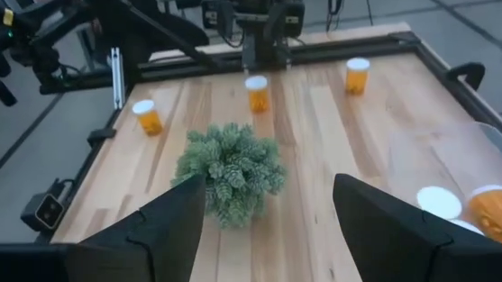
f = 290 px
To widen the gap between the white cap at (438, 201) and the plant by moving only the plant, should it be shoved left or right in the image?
left
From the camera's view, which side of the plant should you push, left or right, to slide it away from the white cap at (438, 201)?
right
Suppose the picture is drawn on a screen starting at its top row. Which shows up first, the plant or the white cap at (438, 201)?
the plant
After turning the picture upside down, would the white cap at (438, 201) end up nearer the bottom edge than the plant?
no
